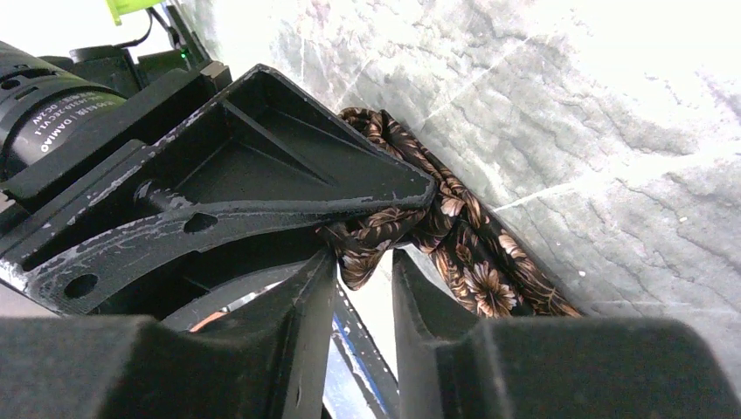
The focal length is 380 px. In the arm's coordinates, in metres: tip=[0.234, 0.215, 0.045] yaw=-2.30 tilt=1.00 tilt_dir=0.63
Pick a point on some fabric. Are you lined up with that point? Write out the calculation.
Fabric: at (497, 283)
Where the gripper would land if it went straight down: (432, 222)
Error right in the image: about 0.042 m
Error up in the image: about 0.008 m, after correcting for the viewing angle (in raw pixels, the point is below the landing spot)
Image right, in the arm's axes = (cos(yaw), sin(yaw)) = (cos(-2.30), sin(-2.30)) = (-0.666, -0.746)
Image up, in the arm's axes = (-sin(yaw), cos(yaw)) = (0.746, -0.666)
Move = error right * image right + error up * image up = 0.042 * (-0.666, -0.746) + 0.008 * (0.746, -0.666) = (-0.022, -0.037) m
New position = tip + move = (0.234, 0.215) + (-0.022, -0.037) = (0.212, 0.178) m
Distance to move = sqrt((-0.022)^2 + (-0.037)^2) = 0.043 m
Lined up (within 0.02 m)? 0.043 >= 0.02, so no
